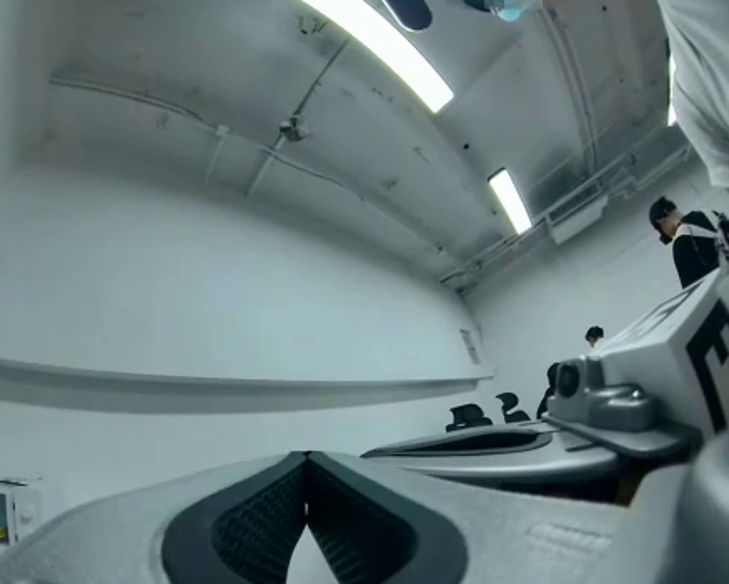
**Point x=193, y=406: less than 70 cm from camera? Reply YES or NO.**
NO.

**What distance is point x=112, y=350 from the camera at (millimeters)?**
707 mm.

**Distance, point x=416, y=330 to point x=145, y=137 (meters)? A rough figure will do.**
2.94 m.

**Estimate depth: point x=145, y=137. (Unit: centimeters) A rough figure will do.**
125 cm.

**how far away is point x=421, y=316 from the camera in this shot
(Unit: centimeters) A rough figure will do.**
296 cm.

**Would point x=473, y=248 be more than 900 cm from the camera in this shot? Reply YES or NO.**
NO.

